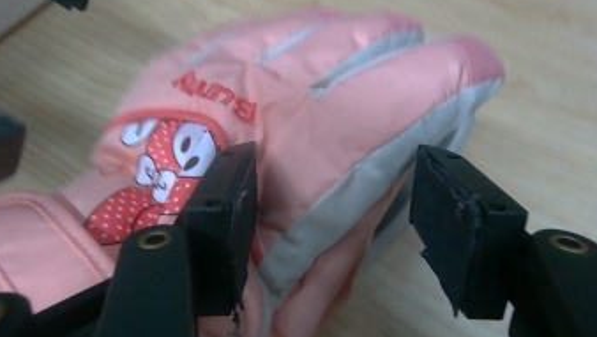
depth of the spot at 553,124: 18.8 centimeters
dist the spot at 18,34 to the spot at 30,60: 2.7 centimeters
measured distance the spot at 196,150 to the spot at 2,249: 4.5 centimeters
